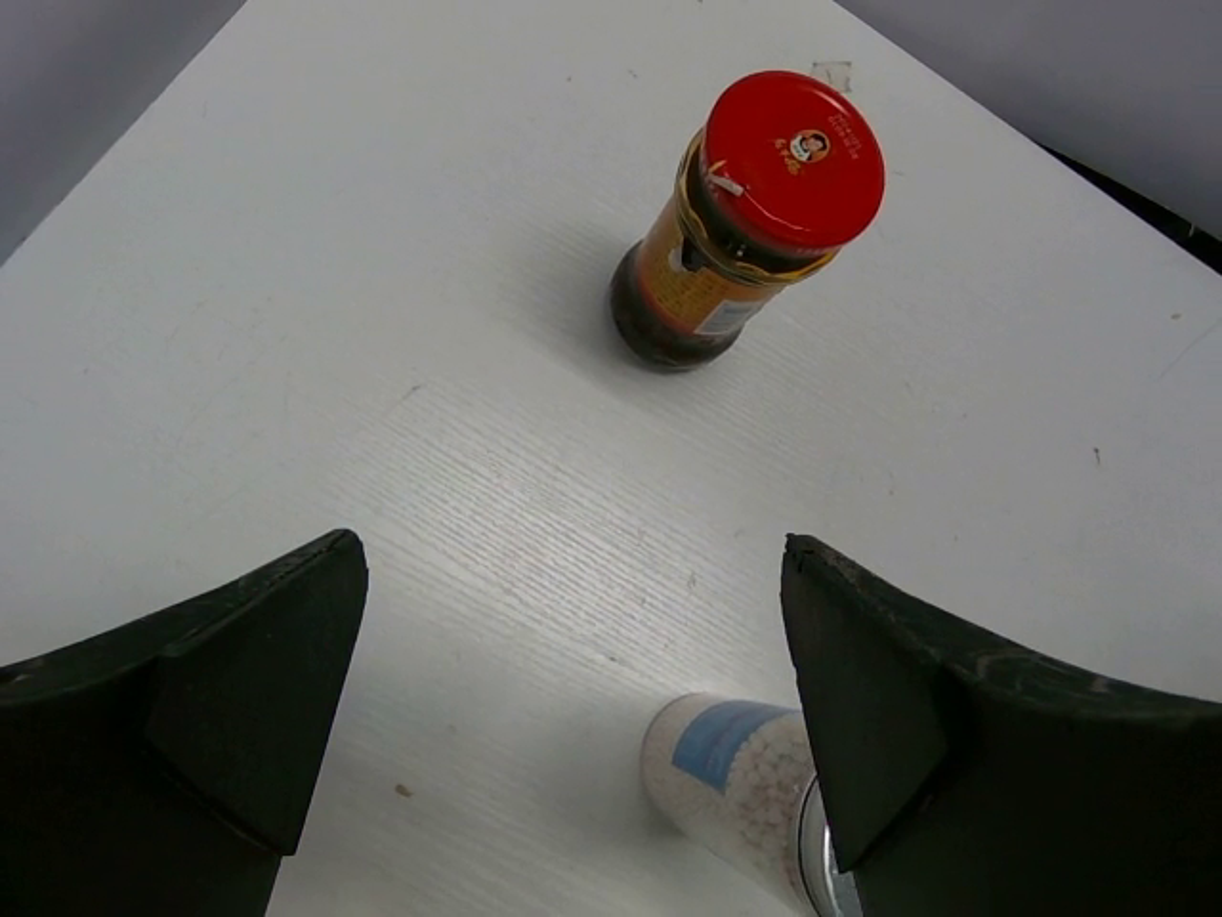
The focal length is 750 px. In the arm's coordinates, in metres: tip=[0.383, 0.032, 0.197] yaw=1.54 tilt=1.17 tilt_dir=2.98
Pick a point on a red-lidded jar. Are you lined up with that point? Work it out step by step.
Red-lidded jar: at (778, 186)
Spot straight below the gripper: (465, 613)
Error right in the picture ≈ 0.078 m
Error up in the picture ≈ 0.128 m
Picture right, in the arm's axes = (cos(yaw), sin(yaw)) = (cos(1.54), sin(1.54)) = (0.031, 1.000)
Picture up, in the arm's axes = (-sin(yaw), cos(yaw)) = (-1.000, 0.031)
Move = error right × picture right + error up × picture up = 0.078 × (0.031, 1.000) + 0.128 × (-1.000, 0.031) = (-0.126, 0.082) m
Target = tip + move = (0.383, 0.032) + (-0.126, 0.082) = (0.257, 0.114) m
Distance to move = √((-0.126)² + 0.082²) = 0.150 m
Lined up (within 0.02 m)? 0.150 ≥ 0.02, so no
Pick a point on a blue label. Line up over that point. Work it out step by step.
Blue label: at (707, 749)
Spot straight below the gripper: (465, 613)
Error right in the picture ≈ 0.081 m
Error up in the picture ≈ -0.051 m
Picture right, in the arm's axes = (cos(yaw), sin(yaw)) = (cos(1.54), sin(1.54)) = (0.031, 1.000)
Picture up, in the arm's axes = (-sin(yaw), cos(yaw)) = (-1.000, 0.031)
Move = error right × picture right + error up × picture up = 0.081 × (0.031, 1.000) + (-0.051) × (-1.000, 0.031) = (0.054, 0.079) m
Target = tip + move = (0.383, 0.032) + (0.054, 0.079) = (0.437, 0.111) m
Distance to move = √(0.054² + 0.079²) = 0.096 m
Lined up already (within 0.02 m)? 0.096 ≥ 0.02, so no
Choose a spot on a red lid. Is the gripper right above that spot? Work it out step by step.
Red lid: at (795, 153)
Spot straight below the gripper: (465, 613)
Error right in the picture ≈ 0.085 m
Error up in the picture ≈ 0.141 m
Picture right, in the arm's axes = (cos(yaw), sin(yaw)) = (cos(1.54), sin(1.54)) = (0.031, 1.000)
Picture up, in the arm's axes = (-sin(yaw), cos(yaw)) = (-1.000, 0.031)
Move = error right × picture right + error up × picture up = 0.085 × (0.031, 1.000) + 0.141 × (-1.000, 0.031) = (-0.138, 0.089) m
Target = tip + move = (0.383, 0.032) + (-0.138, 0.089) = (0.245, 0.121) m
Distance to move = √((-0.138)² + 0.089²) = 0.164 m
Lined up (within 0.02 m)? 0.164 ≥ 0.02, so no
